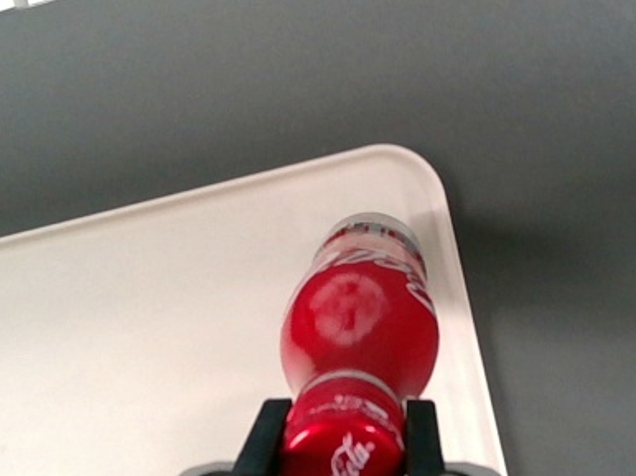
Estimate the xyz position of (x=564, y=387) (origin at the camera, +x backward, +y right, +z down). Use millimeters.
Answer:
(-320, 128, 78)

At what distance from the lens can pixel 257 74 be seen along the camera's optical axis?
0.35 m

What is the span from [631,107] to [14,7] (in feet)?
1.20

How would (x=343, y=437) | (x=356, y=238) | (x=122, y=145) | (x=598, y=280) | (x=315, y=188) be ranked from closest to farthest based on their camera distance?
(x=343, y=437) < (x=356, y=238) < (x=598, y=280) < (x=315, y=188) < (x=122, y=145)

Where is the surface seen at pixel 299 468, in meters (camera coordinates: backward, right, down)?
(-0.128, -0.004, 0.046)

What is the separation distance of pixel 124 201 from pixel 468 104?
0.20 meters

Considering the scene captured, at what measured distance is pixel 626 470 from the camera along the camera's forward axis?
0.32 meters

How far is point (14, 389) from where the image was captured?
0.40m

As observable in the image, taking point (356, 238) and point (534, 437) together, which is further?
point (534, 437)

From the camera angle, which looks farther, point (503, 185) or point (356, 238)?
point (503, 185)

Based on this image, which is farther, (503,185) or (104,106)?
(104,106)

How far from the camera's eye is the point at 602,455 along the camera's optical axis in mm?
317

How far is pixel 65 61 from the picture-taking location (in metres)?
0.38

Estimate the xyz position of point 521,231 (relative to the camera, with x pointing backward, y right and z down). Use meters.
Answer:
(-0.323, 0.106, -0.003)

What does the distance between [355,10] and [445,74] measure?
0.06 metres

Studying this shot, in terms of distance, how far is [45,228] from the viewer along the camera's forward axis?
1.268 ft

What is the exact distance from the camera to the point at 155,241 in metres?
0.37

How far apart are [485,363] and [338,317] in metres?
0.18

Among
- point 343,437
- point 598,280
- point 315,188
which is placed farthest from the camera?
point 315,188

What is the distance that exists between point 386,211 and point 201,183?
0.347 ft

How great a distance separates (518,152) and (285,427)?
0.23m

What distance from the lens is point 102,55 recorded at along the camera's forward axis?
1.232 feet

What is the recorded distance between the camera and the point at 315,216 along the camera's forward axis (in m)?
0.35
